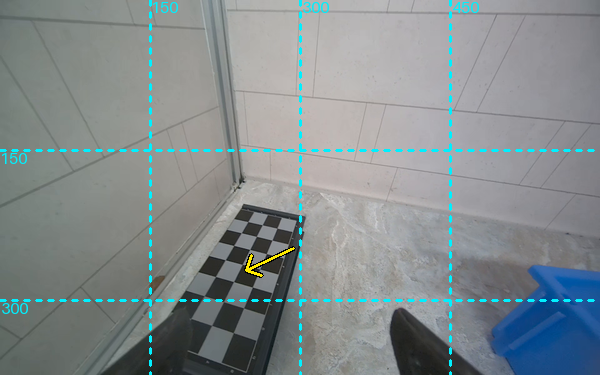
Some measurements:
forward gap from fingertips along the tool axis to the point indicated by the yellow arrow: 148 mm
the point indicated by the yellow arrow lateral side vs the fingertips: Left
